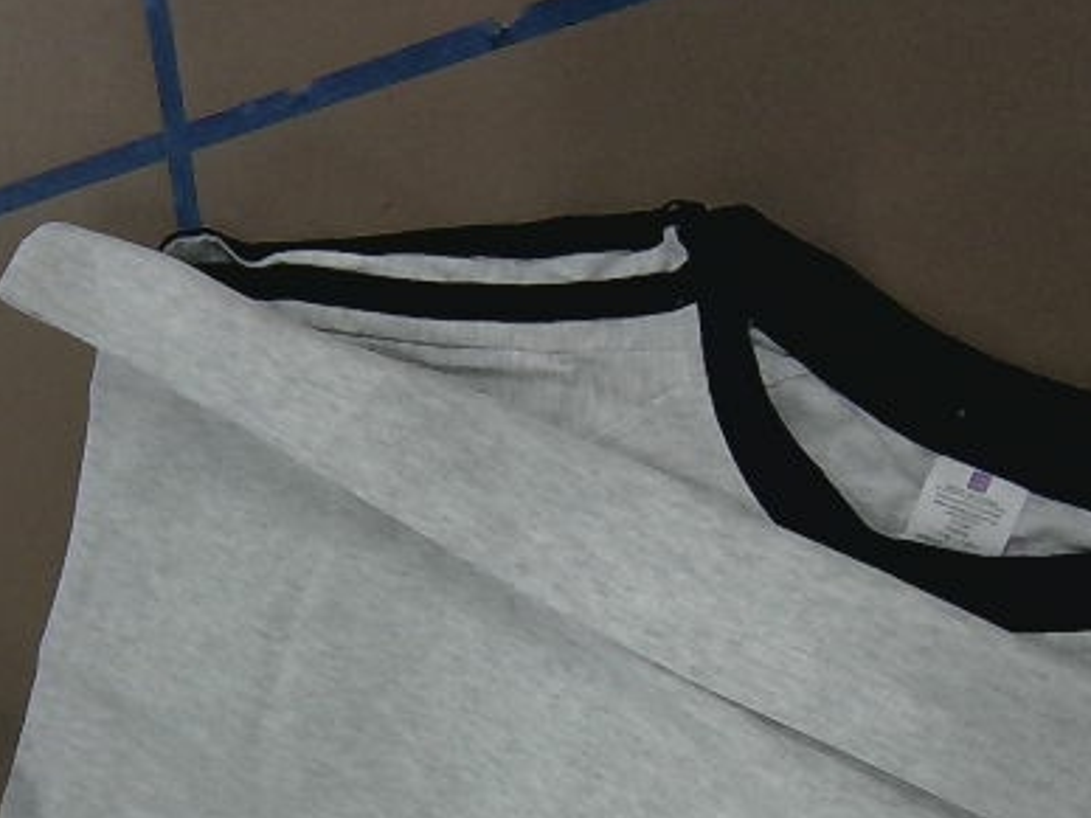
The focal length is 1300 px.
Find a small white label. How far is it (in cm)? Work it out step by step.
Pixel: (968, 510)
Endpoints: (921, 495), (1014, 529)
Apparent size = sqrt((1014 - 921)^2 + (529 - 495)^2) = 99 px
Real size ≈ 2.5 cm
Depth = focal length * real size / apparent size = 1300 * 2.5 / 99 = 32.8 cm
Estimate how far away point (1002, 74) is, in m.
0.337
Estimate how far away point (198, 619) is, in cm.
45.6
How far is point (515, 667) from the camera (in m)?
0.407
